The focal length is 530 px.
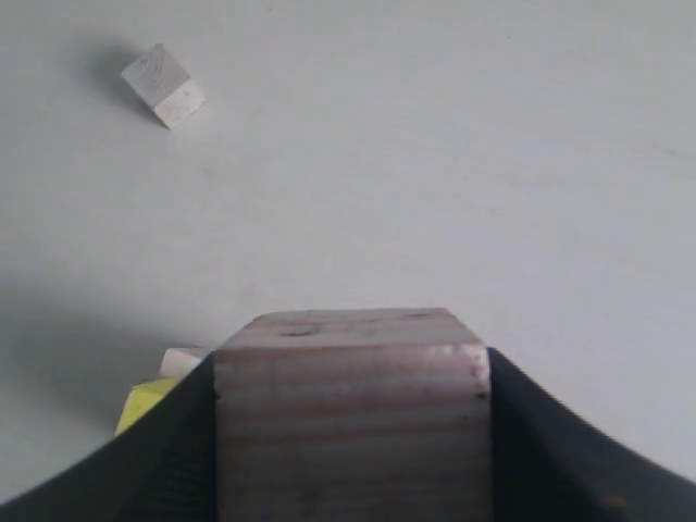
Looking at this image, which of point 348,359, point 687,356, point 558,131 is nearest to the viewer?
point 348,359

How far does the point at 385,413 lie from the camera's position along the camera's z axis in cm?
9.0

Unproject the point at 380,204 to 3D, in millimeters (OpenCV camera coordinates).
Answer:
(26, -27, 419)

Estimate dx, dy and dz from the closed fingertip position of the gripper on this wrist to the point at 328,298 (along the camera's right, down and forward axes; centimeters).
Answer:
(-1.5, 1.1, 28.5)

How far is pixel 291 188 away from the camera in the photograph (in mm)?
424

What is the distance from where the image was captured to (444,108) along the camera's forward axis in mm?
434

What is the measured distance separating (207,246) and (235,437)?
1.106 ft

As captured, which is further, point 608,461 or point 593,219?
point 593,219

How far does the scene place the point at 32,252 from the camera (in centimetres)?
42.0

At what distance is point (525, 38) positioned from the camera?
44.4cm

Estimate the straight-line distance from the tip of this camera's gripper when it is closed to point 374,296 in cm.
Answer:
28.4

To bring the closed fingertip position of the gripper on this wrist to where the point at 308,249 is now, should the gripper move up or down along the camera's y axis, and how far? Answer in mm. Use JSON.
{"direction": "up", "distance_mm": 26}

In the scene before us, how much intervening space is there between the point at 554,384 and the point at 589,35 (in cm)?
28.1

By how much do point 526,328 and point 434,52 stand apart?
23.3cm

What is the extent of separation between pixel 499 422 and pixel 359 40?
407 millimetres

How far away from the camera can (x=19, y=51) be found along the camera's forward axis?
45.6 cm

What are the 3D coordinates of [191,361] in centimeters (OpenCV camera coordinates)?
(-9.2, 7.3, 32.1)

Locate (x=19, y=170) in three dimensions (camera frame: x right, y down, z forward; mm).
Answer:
(-263, -55, 435)

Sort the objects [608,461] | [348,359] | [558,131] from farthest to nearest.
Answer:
[558,131] > [348,359] > [608,461]

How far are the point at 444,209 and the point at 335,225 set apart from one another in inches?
3.36

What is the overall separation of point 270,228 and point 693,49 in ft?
1.215

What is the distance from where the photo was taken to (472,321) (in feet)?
1.303

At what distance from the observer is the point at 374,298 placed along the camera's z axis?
403 millimetres

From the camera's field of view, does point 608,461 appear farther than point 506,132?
No

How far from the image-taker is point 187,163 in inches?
16.98

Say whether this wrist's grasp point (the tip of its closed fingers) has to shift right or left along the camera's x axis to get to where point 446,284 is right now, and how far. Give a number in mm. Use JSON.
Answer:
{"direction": "right", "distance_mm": 74}

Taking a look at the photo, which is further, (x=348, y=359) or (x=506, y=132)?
(x=506, y=132)
